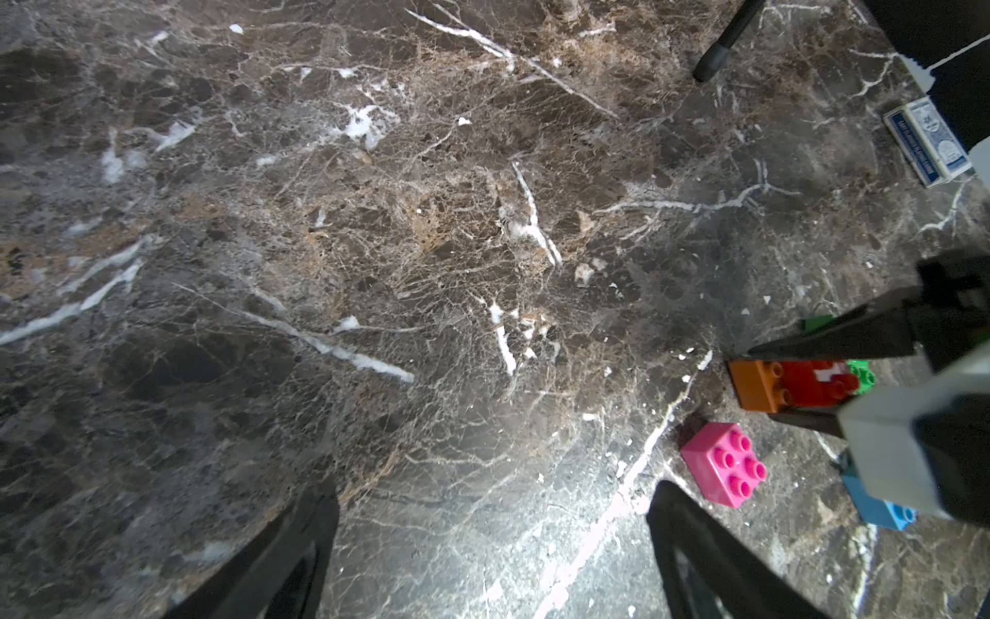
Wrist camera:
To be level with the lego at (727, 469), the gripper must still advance 0.073 m.
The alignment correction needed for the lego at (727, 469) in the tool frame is 0.137 m to the right and 0.082 m down.
